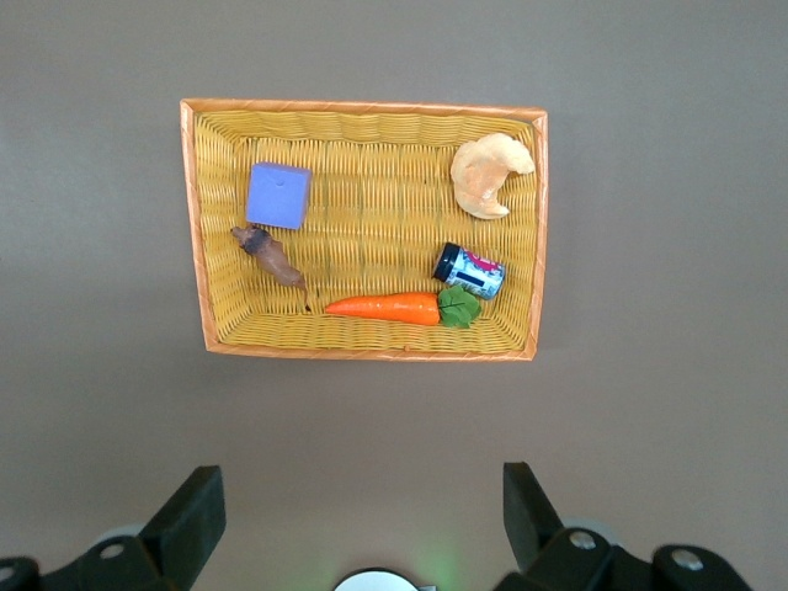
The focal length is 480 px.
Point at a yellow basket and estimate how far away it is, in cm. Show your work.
Position in the image: (384, 212)
Edges: (191, 226), (546, 235)
Apparent size = √((546 − 191)² + (235 − 226)²) = 355 px
Real size ≈ 39.4 cm
Depth = focal length × real size ÷ apparent size = 480 × 39.4 ÷ 355 = 53.3 cm
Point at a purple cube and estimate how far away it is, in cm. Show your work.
Position in the image: (277, 185)
Edges: (273, 226), (282, 165)
Apparent size = √((282 − 273)² + (226 − 165)²) = 62 px
Real size ≈ 6.7 cm
Depth = focal length × real size ÷ apparent size = 480 × 6.7 ÷ 62 = 51.9 cm
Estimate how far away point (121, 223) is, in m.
0.59
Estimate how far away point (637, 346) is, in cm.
62.6
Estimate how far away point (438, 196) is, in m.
0.58
